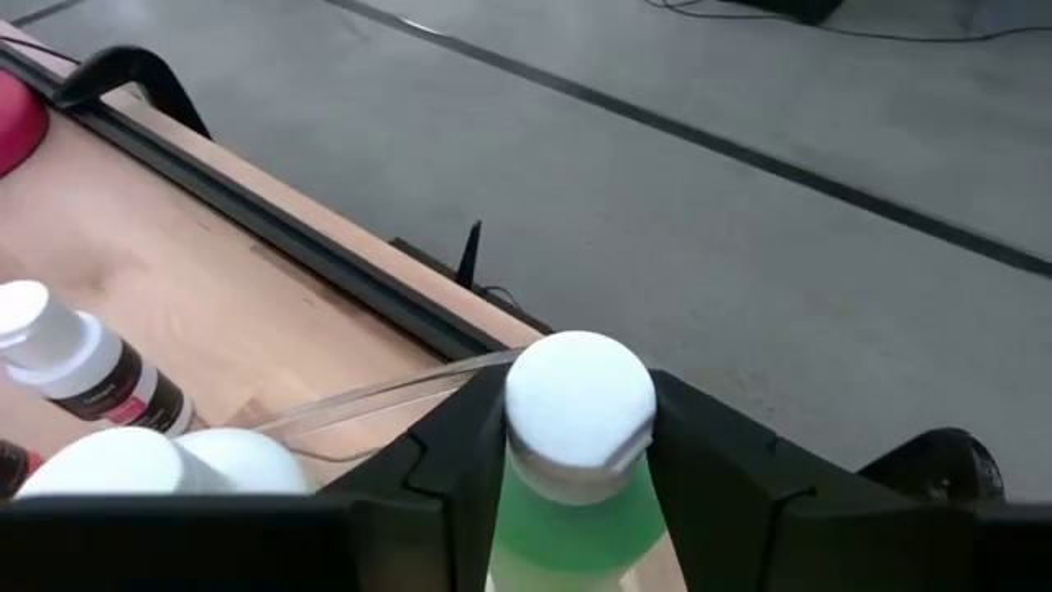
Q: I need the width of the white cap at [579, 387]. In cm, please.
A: Roughly 2.5 centimeters
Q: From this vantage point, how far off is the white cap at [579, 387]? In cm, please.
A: Roughly 9.5 centimeters
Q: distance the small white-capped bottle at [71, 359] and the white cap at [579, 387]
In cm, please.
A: Roughly 21.3 centimeters
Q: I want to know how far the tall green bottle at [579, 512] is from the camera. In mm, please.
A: Roughly 106 millimeters
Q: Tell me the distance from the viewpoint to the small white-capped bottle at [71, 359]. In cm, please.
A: Roughly 20.3 centimeters
